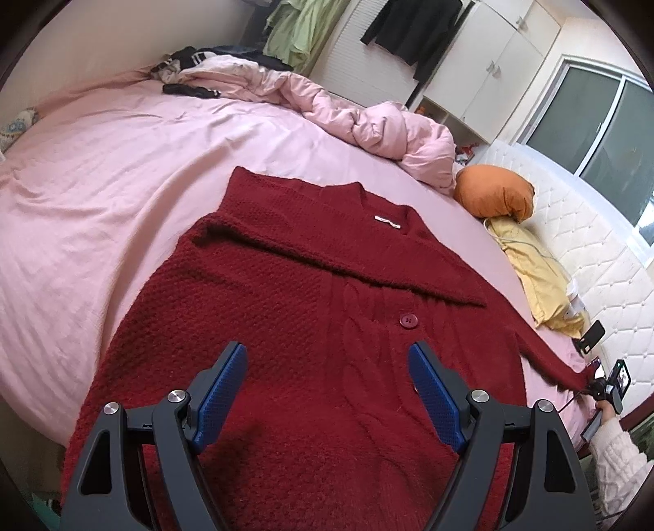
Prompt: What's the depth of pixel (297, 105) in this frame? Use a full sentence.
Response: In camera coordinates, pixel (297, 105) has a depth of 88.0 cm.

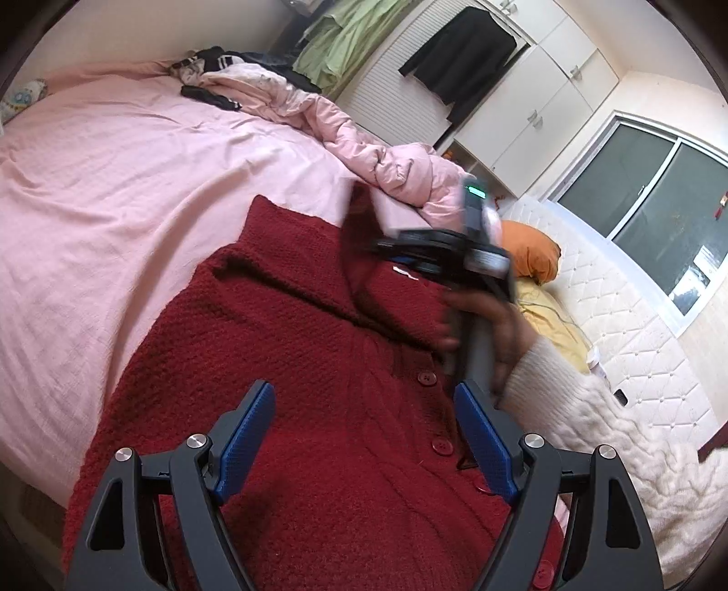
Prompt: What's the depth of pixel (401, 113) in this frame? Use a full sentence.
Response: In camera coordinates, pixel (401, 113) has a depth of 142.5 cm.

